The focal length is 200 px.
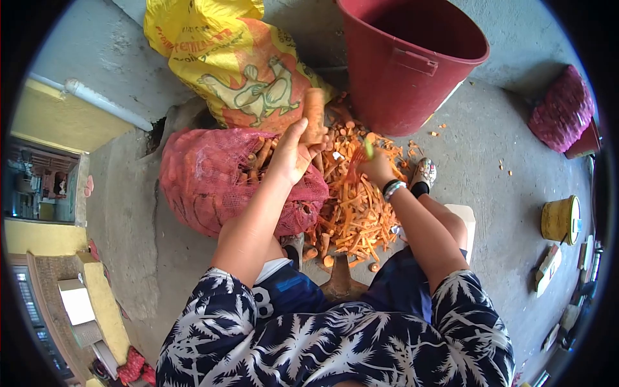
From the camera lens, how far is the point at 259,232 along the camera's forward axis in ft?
0.991

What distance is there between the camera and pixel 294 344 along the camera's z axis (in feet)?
0.554

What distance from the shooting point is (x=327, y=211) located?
29.78 inches

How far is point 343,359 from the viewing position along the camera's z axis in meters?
0.157

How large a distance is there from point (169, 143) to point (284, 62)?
1.969ft

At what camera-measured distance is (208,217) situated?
63.9 cm

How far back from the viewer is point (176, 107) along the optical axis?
101.2cm

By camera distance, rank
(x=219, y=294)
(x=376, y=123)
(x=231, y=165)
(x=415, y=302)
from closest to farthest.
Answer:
1. (x=219, y=294)
2. (x=415, y=302)
3. (x=231, y=165)
4. (x=376, y=123)

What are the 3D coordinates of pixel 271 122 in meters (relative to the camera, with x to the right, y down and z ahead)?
(-0.133, -0.279, 0.698)

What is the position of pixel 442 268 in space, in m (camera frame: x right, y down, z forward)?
(0.227, 0.120, 0.259)

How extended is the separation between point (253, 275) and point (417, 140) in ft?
2.716

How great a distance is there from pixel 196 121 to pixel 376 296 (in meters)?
1.254

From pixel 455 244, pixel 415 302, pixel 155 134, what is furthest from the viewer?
pixel 155 134

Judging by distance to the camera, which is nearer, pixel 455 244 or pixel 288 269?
pixel 455 244

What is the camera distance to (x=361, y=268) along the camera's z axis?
2.483ft

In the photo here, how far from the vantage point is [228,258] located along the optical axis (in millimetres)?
277

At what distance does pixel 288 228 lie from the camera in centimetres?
69.5

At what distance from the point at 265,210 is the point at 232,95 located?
52.4 cm

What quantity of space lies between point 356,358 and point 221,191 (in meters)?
0.623

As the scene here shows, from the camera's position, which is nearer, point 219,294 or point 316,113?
point 219,294

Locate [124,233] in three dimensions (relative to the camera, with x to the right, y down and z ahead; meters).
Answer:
(-1.415, 0.290, 1.024)

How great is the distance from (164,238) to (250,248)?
107.3 centimetres
